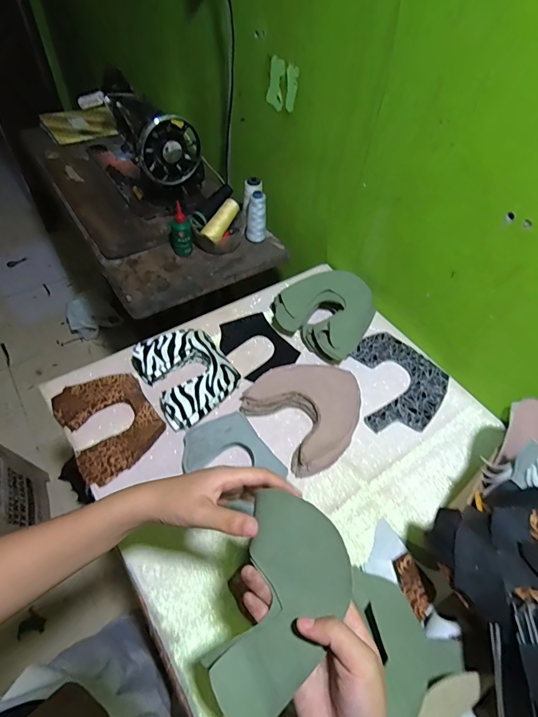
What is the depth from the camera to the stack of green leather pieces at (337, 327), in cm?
74.2
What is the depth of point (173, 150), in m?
0.804
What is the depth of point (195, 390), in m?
0.630
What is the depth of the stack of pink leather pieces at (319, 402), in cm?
63.9
